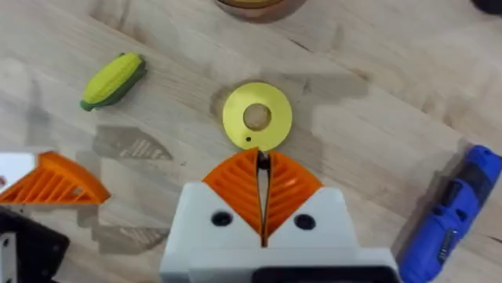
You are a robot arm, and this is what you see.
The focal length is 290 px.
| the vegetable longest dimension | 95 millimeters. |
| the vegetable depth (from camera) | 337 millimeters. |
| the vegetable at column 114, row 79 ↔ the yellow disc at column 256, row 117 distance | 177 millimeters. |
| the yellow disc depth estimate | 374 millimeters. |
